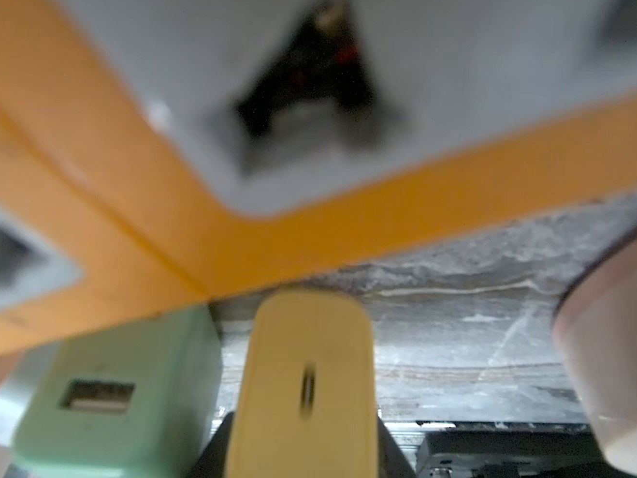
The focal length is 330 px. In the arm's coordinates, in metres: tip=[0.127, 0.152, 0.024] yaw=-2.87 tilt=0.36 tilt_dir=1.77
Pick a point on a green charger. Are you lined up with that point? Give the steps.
Green charger: pixel (111, 436)
Going straight down, the gripper lands at: (311, 356)
Offset right in the picture: about -0.035 m
Offset up in the picture: about 0.040 m (as if seen from straight overhead; perspective puts the point's pixel below the landing spot)
Picture right, in the arm's axes = (cos(yaw), sin(yaw)) = (cos(-2.87), sin(-2.87)) = (-0.963, -0.268)
Picture up, in the arm's axes = (-sin(yaw), cos(yaw)) = (0.268, -0.963)
Move = offset right * picture right + offset up * picture up = -0.035 * (-0.963, -0.268) + 0.040 * (0.268, -0.963) = (0.044, -0.029) m
Goal = tip + move = (0.127, 0.152) + (0.044, -0.029) = (0.171, 0.123) m
Distance to move = sqrt(0.044^2 + (-0.029)^2) = 0.053 m
Lined up (within 0.02 m)? 0.053 >= 0.02, so no
